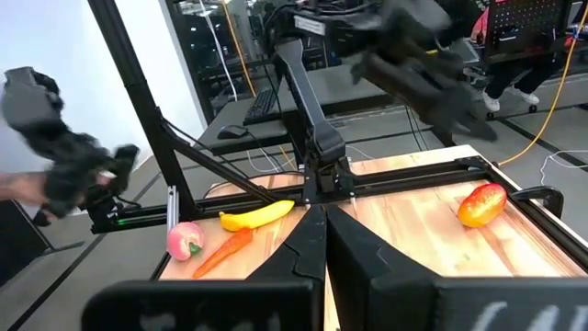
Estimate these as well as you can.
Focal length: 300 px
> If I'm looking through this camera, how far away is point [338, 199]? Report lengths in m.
0.702 metres
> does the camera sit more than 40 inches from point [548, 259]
no
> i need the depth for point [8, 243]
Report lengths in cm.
207.8 centimetres
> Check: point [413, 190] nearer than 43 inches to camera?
yes
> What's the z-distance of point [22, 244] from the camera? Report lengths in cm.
214.6 centimetres
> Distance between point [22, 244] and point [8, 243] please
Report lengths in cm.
7.9 centimetres
